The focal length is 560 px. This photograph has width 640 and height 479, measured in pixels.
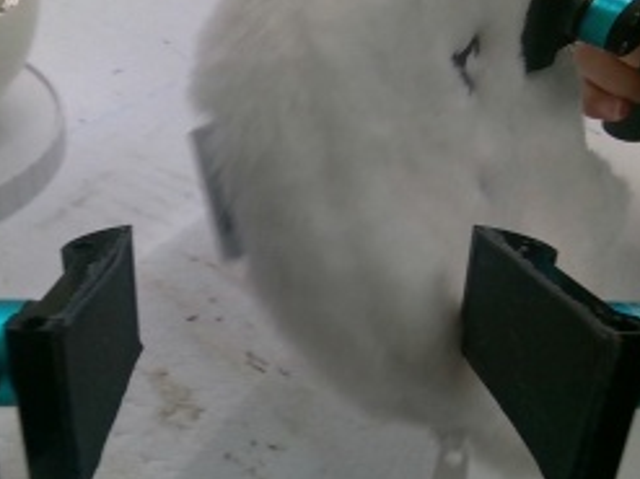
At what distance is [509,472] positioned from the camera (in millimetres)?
178

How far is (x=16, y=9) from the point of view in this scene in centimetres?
18.0

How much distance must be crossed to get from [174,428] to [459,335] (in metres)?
0.083

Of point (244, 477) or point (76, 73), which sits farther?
point (76, 73)

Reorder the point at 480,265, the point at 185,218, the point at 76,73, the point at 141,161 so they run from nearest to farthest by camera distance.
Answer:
the point at 480,265 < the point at 185,218 < the point at 141,161 < the point at 76,73

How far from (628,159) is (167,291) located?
0.374 m

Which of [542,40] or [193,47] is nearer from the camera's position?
[542,40]

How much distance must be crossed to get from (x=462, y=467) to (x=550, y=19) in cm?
13.9

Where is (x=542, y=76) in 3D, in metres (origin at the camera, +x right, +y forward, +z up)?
(0.069, 0.188, 0.051)

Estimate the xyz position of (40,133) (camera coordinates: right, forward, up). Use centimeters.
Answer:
(-12.1, 23.1, 4.6)

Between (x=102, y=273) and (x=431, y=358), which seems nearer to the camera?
(x=102, y=273)

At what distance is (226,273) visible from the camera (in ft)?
0.700

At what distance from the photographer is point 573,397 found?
7.9 cm

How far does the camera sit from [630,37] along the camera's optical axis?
0.177 metres

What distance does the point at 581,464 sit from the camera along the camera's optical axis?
7.8 cm

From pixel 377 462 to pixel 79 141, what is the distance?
0.198m

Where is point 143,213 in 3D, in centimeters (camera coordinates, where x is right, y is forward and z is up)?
(-7.4, 22.8, 1.1)

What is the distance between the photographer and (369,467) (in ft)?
0.541

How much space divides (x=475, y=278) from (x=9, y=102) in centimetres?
23.1

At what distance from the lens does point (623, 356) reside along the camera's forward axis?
0.073 meters

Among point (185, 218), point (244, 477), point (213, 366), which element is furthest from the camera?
point (185, 218)

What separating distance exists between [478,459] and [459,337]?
0.224 ft

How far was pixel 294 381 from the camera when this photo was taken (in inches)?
7.14
